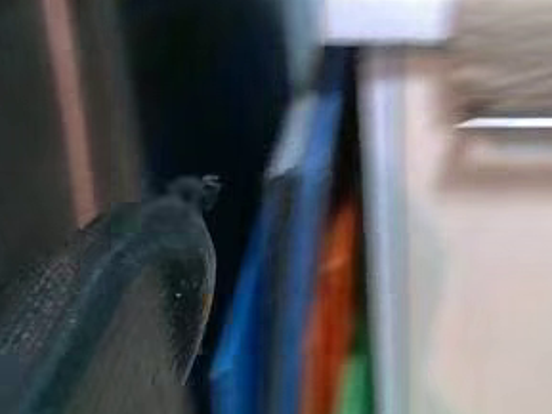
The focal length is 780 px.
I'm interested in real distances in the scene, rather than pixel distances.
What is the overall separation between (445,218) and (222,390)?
0.199 meters

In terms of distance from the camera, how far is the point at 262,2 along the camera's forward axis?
0.873 meters

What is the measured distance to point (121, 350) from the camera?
75 millimetres

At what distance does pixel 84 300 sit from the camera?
7.2 centimetres

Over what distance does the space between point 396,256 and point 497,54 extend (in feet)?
0.588

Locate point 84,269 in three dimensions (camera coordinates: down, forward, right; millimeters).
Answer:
(6, 77, -18)

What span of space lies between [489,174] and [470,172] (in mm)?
13

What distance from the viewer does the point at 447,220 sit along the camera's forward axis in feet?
1.807

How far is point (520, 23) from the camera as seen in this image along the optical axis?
17.80 inches

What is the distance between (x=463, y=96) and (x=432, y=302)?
7.07 inches

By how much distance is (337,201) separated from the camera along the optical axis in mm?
558

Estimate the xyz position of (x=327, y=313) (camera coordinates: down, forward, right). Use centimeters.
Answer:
(7.6, 56.5, 3.7)

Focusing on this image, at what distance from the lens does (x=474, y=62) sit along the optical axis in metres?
0.470

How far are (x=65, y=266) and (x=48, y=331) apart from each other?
10mm

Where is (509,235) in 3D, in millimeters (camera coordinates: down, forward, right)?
(21, 549, 167)

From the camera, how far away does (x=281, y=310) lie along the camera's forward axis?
49.2 centimetres

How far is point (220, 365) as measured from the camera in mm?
470

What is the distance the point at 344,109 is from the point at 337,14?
0.075m
